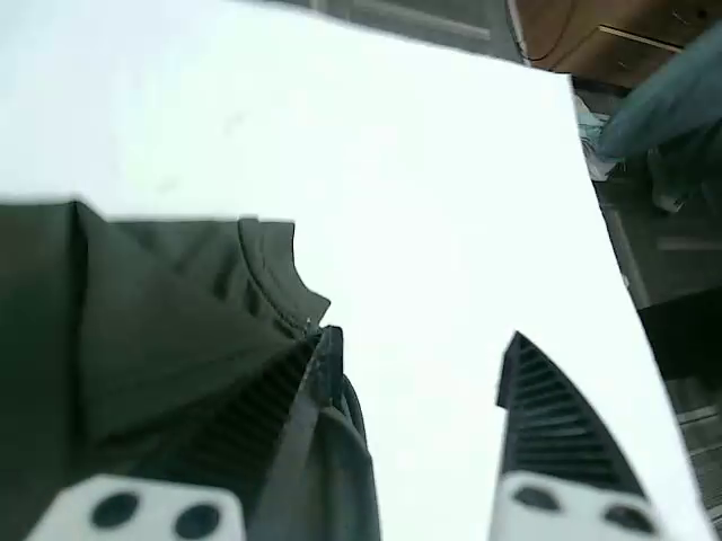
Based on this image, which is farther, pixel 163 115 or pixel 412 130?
pixel 412 130

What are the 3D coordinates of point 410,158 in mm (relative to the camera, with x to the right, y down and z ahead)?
(22, -67, 300)

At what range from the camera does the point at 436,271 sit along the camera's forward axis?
0.28 metres

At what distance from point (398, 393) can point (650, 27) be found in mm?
1458

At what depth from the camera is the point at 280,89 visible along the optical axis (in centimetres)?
27.7

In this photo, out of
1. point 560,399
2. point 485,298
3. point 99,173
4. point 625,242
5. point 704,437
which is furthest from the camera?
point 625,242

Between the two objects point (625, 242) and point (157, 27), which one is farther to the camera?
point (625, 242)

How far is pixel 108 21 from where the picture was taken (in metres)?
0.25

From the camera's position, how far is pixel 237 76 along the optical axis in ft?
0.88

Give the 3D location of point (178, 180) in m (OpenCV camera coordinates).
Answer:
(-0.091, -0.042, 0.238)

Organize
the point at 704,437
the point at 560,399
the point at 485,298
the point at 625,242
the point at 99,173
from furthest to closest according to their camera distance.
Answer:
the point at 625,242, the point at 704,437, the point at 485,298, the point at 99,173, the point at 560,399

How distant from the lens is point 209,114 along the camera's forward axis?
10.04 inches

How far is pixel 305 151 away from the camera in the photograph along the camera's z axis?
27.2 cm

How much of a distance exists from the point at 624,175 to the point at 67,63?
162.7 cm

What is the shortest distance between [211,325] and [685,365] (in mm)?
1175

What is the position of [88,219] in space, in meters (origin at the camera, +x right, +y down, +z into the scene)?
(-0.113, -0.021, 0.204)

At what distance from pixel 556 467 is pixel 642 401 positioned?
10.70 inches

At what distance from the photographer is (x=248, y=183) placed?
0.831 feet

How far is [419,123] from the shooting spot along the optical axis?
311 mm

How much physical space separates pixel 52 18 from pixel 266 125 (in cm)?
10.7

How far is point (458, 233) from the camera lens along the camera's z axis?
0.977ft

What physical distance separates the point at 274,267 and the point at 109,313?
0.240ft

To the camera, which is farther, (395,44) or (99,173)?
(395,44)
